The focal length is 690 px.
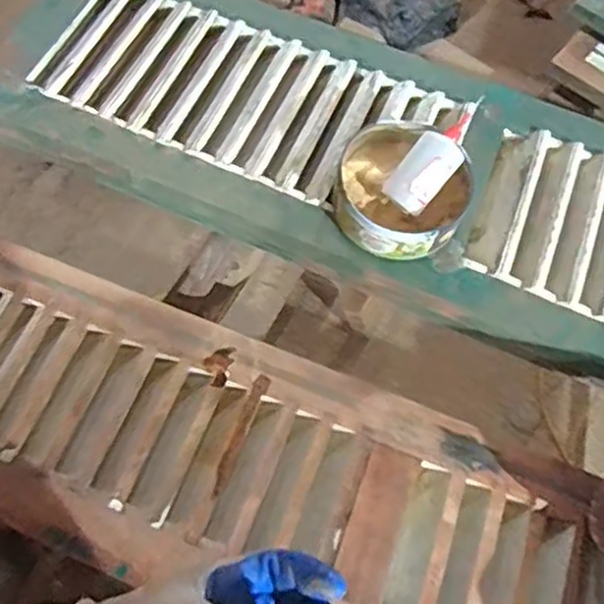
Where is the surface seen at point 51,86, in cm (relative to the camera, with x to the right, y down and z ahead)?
(-32.3, -27.7, 85.3)

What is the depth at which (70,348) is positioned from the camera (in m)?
0.770

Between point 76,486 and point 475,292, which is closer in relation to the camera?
point 76,486

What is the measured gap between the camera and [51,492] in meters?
0.699

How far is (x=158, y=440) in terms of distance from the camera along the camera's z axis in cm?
73.0

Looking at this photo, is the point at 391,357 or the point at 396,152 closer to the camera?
the point at 396,152

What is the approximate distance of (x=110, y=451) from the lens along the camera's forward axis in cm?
72.4

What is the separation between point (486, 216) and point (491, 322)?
14.1cm

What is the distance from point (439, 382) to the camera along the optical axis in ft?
5.275

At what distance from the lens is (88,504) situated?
2.297ft

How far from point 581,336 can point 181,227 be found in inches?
43.22

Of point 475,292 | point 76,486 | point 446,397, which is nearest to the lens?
point 76,486

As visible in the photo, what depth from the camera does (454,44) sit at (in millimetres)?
2020

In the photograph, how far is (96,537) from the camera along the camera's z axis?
69.0cm

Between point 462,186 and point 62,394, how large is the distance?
0.499m

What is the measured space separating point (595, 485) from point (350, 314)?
2.563ft

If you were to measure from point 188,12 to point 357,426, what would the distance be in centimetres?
60.4

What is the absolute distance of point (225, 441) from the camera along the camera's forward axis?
2.431 ft

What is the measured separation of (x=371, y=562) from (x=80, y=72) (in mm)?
683

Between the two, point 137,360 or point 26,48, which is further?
point 26,48

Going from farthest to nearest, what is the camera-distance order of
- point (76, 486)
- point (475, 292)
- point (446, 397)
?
point (446, 397), point (475, 292), point (76, 486)

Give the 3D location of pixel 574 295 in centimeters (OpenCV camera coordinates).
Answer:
(30.4, -0.9, 79.2)

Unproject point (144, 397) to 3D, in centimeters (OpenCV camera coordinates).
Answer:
(-17.2, 10.4, 75.0)
